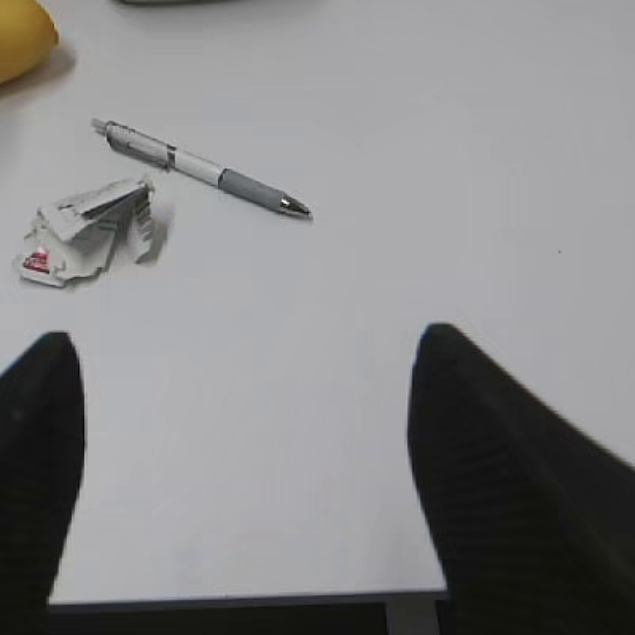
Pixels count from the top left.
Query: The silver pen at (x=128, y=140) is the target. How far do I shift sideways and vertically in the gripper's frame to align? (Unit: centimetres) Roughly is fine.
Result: left 6, down 7
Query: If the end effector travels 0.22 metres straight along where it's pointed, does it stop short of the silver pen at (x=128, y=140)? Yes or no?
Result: yes
